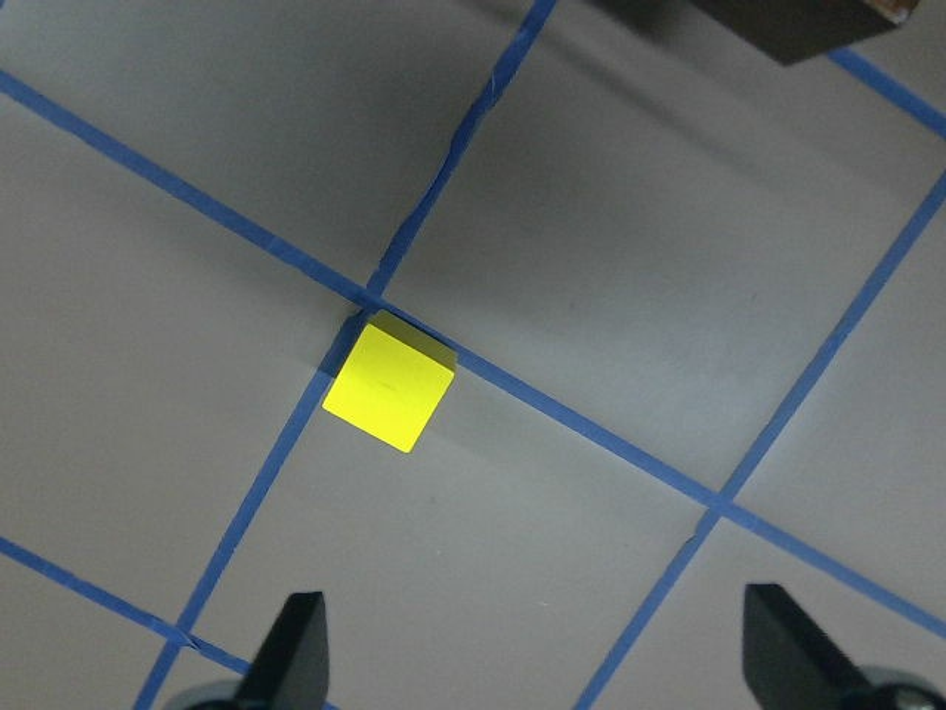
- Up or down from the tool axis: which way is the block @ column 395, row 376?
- Move up.
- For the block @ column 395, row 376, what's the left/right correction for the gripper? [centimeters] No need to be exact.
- Probably 5 cm left.
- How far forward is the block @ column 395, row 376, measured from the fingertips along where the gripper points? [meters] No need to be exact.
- That'd be 0.18 m.
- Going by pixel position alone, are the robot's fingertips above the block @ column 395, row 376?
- No.
